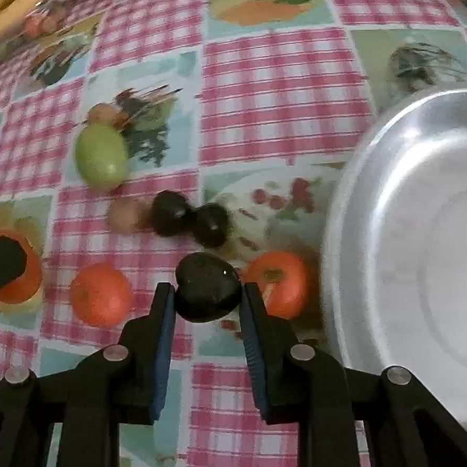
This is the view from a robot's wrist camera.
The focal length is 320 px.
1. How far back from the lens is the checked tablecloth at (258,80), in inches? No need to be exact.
about 9in
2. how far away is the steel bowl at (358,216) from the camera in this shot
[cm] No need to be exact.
about 16cm
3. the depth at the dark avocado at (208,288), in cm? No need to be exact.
about 11cm
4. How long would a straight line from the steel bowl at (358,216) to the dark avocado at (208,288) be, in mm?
about 93mm
